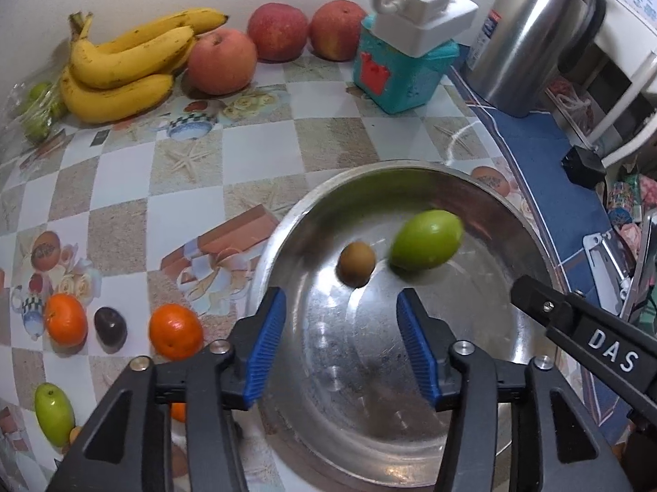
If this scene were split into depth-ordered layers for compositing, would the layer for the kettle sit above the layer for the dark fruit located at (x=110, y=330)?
No
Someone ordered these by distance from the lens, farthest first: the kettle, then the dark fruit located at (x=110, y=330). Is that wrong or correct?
Correct
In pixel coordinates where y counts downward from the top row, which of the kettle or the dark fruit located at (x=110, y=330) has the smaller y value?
The kettle
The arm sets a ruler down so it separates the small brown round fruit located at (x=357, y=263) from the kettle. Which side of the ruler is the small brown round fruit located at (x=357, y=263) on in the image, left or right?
Left
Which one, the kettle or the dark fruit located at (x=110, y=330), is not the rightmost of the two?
The dark fruit
